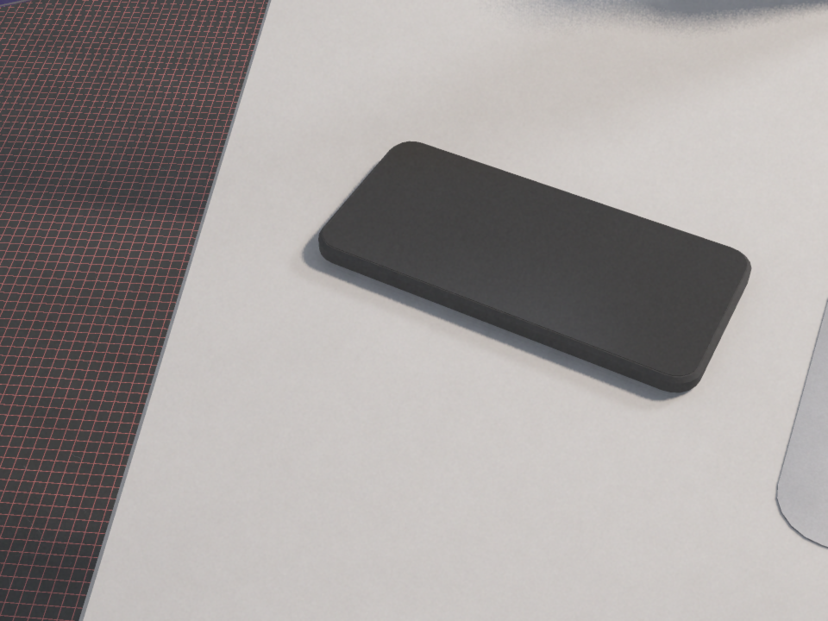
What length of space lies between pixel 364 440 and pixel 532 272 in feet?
0.306

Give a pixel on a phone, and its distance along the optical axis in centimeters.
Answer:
(541, 263), 44.6 centimeters

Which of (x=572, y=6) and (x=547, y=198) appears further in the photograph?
(x=572, y=6)

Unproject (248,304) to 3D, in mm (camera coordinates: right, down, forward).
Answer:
(-61, -2, 444)

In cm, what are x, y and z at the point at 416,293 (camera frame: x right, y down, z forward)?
(0.1, -0.6, 44.4)

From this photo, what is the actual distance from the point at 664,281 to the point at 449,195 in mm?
92

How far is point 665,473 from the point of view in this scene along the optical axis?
39.1cm

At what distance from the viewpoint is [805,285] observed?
44.9 cm

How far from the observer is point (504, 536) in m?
0.375

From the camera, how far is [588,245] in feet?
1.485

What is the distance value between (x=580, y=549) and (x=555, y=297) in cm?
10.1

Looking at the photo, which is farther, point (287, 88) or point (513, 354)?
point (287, 88)

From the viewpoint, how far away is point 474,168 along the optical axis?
483mm

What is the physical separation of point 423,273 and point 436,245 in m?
0.016

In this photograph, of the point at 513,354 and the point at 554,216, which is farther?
the point at 554,216

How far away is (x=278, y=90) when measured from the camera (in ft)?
1.750

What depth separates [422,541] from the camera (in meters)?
0.374

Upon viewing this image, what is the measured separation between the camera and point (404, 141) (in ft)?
1.669
